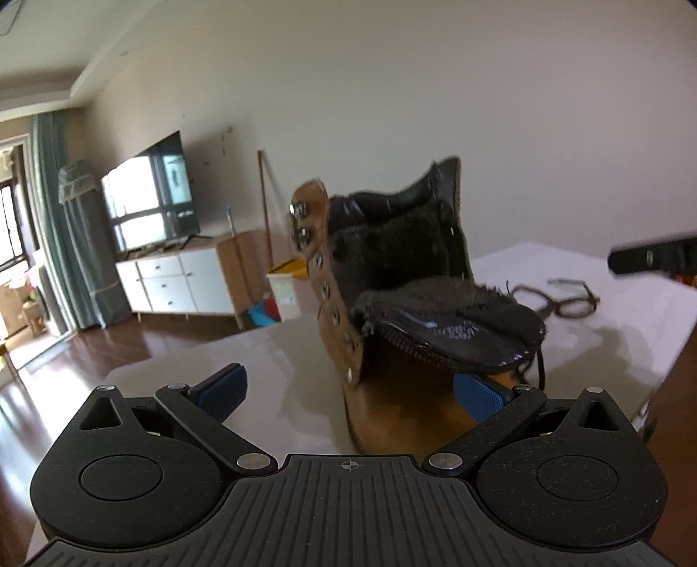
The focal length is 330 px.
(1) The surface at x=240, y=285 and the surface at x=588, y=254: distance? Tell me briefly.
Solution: About 2.15 metres, straight-line.
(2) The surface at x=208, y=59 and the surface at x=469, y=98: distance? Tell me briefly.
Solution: About 1.77 metres, straight-line.
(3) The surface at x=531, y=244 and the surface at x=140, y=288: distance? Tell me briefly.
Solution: About 2.82 metres, straight-line.
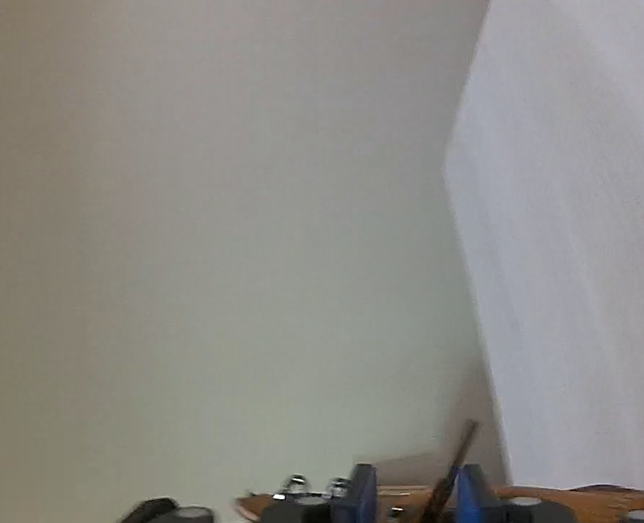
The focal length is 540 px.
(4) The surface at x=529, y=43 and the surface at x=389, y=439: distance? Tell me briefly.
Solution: About 1.59 metres, straight-line.
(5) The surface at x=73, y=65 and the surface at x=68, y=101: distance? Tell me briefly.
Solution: About 0.13 metres, straight-line.
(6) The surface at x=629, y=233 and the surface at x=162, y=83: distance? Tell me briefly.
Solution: About 1.63 metres, straight-line.
